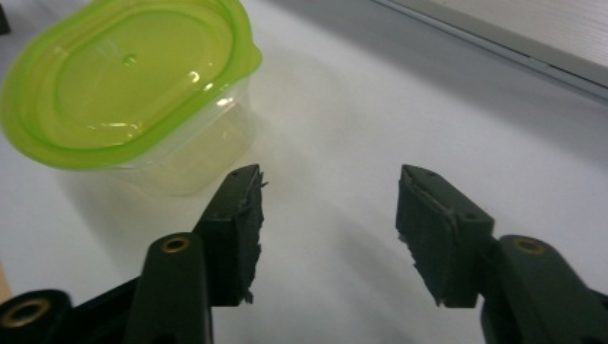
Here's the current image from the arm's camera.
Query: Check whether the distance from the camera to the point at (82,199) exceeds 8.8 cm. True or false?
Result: true
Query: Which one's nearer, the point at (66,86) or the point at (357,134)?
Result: the point at (66,86)
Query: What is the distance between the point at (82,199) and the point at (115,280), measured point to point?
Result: approximately 5.5 cm
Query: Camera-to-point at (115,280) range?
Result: approximately 14.7 cm
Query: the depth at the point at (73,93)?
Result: approximately 13.1 cm
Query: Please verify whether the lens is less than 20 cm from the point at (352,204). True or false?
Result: true
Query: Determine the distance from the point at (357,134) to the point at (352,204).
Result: approximately 4.1 cm
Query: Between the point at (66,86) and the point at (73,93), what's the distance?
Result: approximately 0.5 cm
